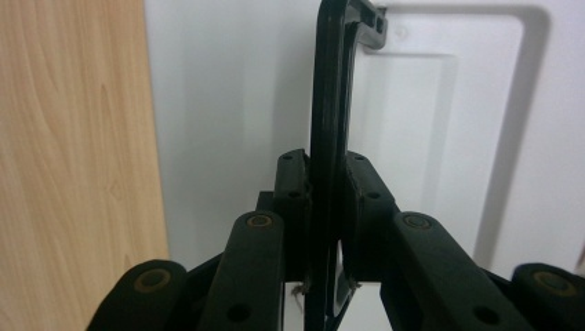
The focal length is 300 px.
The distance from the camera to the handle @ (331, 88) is 8 centimetres.
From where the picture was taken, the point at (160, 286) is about 6 centimetres away.
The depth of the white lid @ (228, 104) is 16 centimetres.
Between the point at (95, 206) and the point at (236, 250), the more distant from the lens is the point at (95, 206).
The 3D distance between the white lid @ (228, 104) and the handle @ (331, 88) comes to 9 centimetres.
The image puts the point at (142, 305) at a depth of 5 centimetres.
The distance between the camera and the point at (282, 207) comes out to 8 centimetres.
